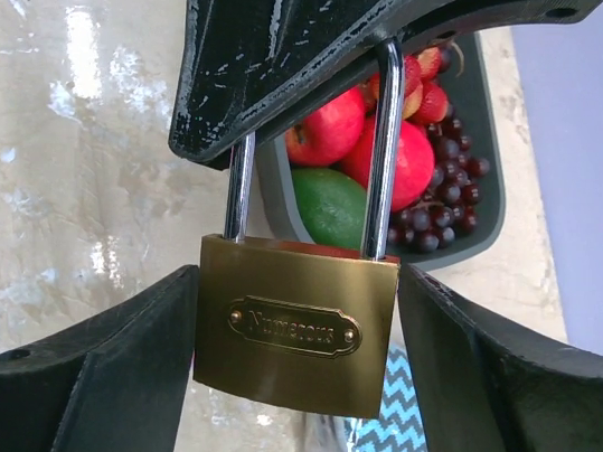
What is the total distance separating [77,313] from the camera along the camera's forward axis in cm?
27.2

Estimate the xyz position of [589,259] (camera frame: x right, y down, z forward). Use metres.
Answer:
(0.362, 0.042, 0.548)

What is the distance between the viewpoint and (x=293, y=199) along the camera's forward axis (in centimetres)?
29.3

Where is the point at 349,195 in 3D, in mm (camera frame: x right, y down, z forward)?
(35, -22, 321)

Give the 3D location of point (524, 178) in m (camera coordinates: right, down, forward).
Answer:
(0.288, -0.062, 0.565)

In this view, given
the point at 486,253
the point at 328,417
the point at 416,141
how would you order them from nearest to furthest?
the point at 328,417
the point at 416,141
the point at 486,253

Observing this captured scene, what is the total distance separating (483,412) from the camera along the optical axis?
77 millimetres

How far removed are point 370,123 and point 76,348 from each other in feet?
1.001

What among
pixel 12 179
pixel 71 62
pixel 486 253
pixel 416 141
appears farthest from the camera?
pixel 486 253

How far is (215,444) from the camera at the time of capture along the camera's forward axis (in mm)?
309

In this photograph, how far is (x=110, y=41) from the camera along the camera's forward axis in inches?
11.93

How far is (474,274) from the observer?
19.11 inches

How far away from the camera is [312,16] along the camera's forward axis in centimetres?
10.5

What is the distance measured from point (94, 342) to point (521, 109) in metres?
0.631

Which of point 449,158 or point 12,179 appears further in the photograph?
point 449,158

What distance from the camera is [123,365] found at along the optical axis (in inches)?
3.27

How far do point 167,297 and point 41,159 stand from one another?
0.701 ft

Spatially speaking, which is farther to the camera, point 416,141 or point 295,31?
point 416,141

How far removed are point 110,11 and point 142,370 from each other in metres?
0.297

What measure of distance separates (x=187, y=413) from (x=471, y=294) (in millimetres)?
322

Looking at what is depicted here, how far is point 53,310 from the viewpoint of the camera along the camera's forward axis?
266 millimetres

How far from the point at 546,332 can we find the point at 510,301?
8.4 cm

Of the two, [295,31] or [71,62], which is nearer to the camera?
[295,31]
